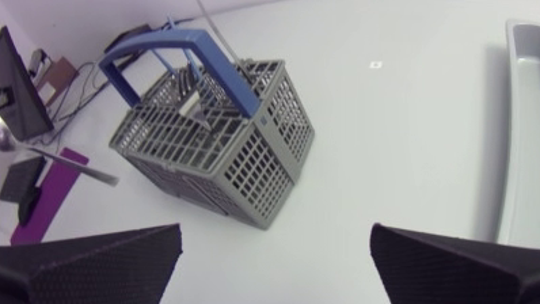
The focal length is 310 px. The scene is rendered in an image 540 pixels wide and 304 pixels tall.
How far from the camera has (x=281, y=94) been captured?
0.31 metres

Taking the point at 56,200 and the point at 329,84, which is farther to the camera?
the point at 56,200

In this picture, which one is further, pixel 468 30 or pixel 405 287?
pixel 468 30

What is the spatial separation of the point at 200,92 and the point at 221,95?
0.04 m

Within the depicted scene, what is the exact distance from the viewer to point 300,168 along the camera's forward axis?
36.4 centimetres

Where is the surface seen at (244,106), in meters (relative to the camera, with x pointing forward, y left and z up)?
(0.268, 0.022, 0.040)

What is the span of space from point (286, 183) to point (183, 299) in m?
0.18

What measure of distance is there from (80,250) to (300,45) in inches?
21.72

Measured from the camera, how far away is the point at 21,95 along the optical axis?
30.16 inches

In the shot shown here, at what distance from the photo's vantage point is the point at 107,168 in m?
0.59

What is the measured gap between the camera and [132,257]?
0.07 m

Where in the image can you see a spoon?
(59, 158)

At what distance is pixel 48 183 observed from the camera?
0.72m

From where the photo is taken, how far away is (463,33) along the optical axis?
39.3cm

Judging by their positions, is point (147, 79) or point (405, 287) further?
point (147, 79)

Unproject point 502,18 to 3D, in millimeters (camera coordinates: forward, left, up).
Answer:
(374, -390, 227)

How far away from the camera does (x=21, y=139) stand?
986 mm

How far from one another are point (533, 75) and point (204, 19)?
34.60 inches
